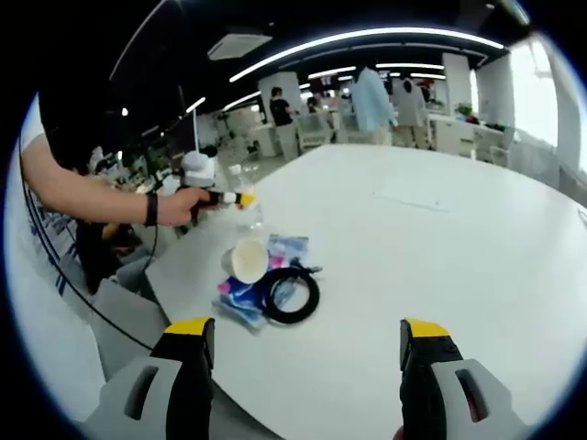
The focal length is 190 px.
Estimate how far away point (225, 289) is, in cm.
33.0
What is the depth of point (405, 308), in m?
0.25
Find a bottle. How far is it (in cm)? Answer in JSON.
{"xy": [243, 187], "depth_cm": 46.3}
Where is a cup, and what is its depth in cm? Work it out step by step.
Pixel: (245, 261)
Endpoints: (233, 247), (263, 276)
Span in the image = √((263 − 233)² + (276 − 247)²) = 42 px
Physical span ≈ 7.0 cm
Depth = focal length × physical span / span in the image = 190 × 7.0 / 42 = 31.7 cm
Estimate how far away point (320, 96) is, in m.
2.93
